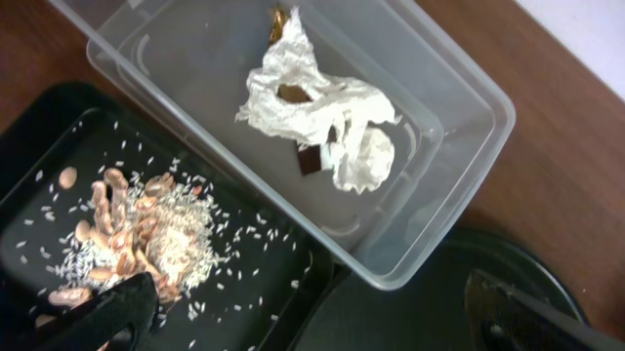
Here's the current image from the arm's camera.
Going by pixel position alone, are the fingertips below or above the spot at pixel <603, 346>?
Above.
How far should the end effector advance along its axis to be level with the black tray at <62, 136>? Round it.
0.19 m.
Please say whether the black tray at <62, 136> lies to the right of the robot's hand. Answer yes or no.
No.
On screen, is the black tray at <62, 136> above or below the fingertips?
Above.
